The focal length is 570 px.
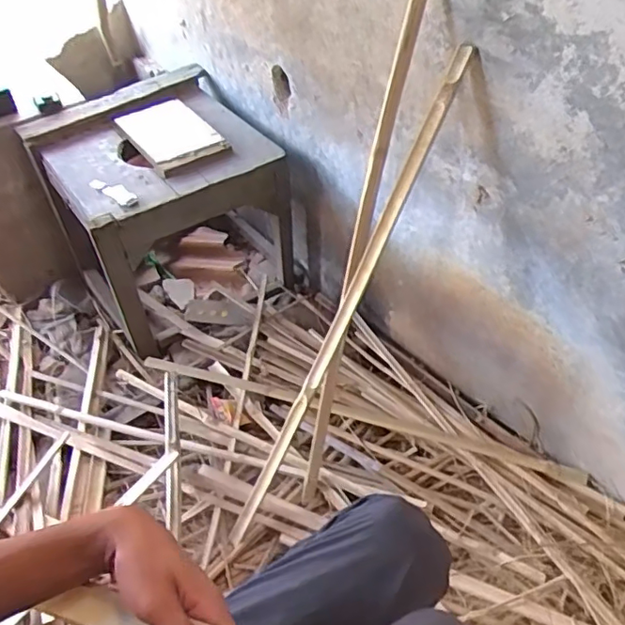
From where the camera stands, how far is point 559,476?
98.1 centimetres

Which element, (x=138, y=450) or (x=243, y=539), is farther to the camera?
(x=138, y=450)

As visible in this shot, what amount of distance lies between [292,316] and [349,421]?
12.39 inches

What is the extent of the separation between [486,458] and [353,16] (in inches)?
30.49

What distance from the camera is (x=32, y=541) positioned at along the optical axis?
1.498 ft

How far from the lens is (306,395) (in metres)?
0.90

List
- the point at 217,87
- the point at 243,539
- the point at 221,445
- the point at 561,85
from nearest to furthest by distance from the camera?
1. the point at 561,85
2. the point at 243,539
3. the point at 221,445
4. the point at 217,87

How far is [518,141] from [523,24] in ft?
0.47

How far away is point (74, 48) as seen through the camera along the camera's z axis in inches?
54.00

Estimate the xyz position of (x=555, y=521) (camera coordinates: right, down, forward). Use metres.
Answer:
(0.401, 0.344, 0.936)

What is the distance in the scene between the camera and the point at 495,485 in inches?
38.81

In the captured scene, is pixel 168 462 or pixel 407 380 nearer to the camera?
pixel 168 462

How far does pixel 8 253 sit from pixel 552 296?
1.14m

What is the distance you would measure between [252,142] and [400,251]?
399 millimetres

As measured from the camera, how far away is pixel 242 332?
127.4 cm

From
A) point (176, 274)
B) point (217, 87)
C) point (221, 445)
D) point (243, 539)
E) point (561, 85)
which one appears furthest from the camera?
point (176, 274)

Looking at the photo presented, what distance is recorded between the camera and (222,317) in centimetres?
131.6

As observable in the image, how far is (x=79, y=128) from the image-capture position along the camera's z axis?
1161 millimetres

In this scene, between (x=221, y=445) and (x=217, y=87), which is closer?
(x=221, y=445)

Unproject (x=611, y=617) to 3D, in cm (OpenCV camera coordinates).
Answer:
(44.0, 44.9, 83.5)

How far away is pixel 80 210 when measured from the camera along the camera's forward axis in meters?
1.04

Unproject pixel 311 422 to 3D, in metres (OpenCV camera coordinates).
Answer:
(-0.002, 0.212, 1.094)

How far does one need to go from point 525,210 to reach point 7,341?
3.788 ft
